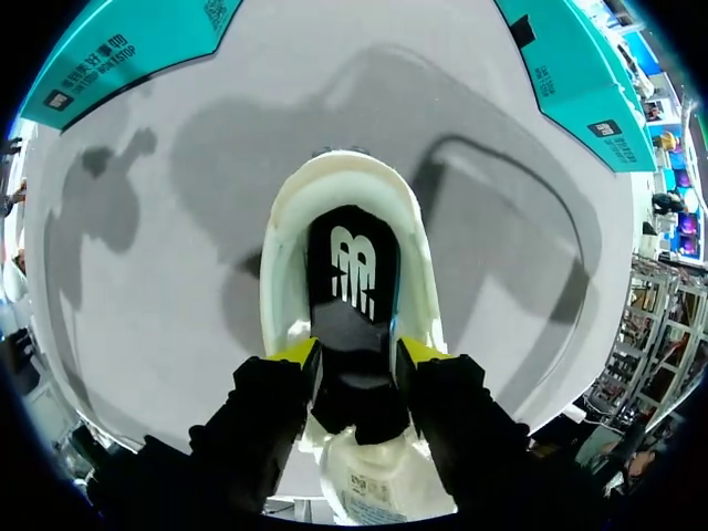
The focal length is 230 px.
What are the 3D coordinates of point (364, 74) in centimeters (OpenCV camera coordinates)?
(0.5, -16.4, 16.8)

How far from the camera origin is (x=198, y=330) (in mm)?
170

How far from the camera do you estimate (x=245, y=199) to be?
0.545ft

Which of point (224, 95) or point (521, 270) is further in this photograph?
point (521, 270)

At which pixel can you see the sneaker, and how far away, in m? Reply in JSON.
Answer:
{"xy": [285, 221], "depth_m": 0.099}

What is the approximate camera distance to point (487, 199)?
202 mm

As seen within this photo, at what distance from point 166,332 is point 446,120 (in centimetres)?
34.1

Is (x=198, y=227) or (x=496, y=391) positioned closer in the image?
(x=198, y=227)

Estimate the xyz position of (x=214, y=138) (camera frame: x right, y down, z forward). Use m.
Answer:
(-0.123, -0.098, 0.154)

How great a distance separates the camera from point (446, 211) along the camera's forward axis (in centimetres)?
19.5

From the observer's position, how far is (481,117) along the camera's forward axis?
19.1 cm

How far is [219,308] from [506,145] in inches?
12.82

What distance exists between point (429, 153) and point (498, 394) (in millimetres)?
322

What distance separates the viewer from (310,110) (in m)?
0.17

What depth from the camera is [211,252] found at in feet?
0.54

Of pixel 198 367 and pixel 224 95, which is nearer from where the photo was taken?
pixel 224 95

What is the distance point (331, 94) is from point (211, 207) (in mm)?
138

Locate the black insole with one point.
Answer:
[353, 266]

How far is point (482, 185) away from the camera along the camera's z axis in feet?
0.65
